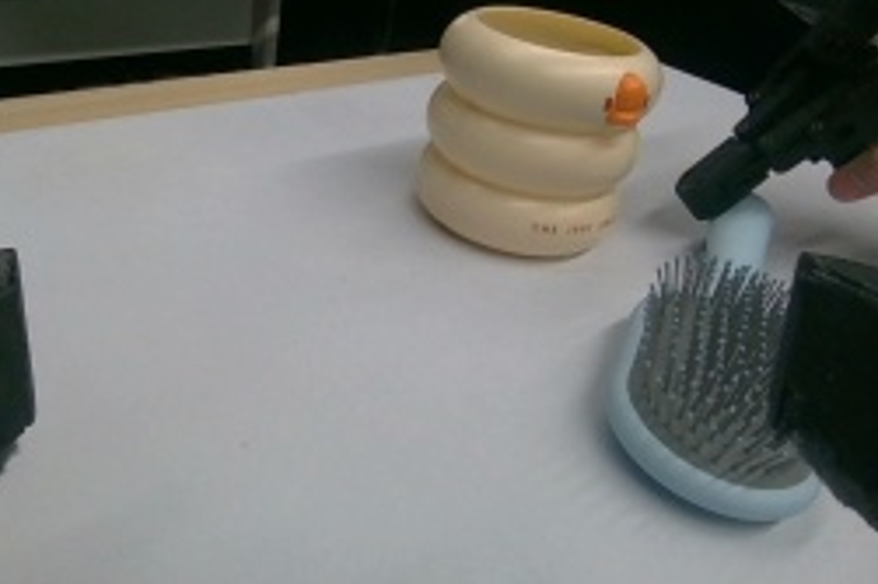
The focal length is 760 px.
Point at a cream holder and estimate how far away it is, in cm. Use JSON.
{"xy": [547, 96], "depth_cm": 32.0}
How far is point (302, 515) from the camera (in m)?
0.220
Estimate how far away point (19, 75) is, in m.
1.761
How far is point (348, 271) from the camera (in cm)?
33.6
